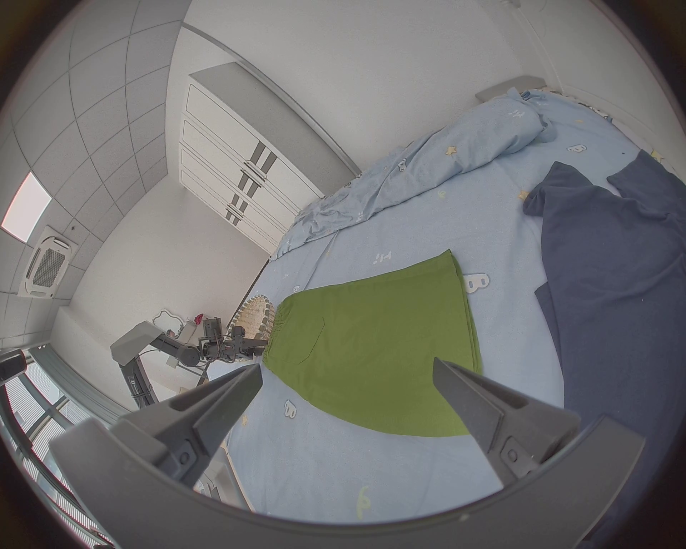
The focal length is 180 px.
Judging by eye, the spot at pixel (221, 285) is 2.97 m from the camera.
The depth at the spot at pixel (335, 410) is 0.26 m.
The z-distance from the camera to the spot at pixel (272, 390) is 0.43 m.
In this image, the depth of the spot at pixel (190, 184) is roughly 1.80 m.
The spot at pixel (178, 256) appears at a camera distance of 2.53 m.
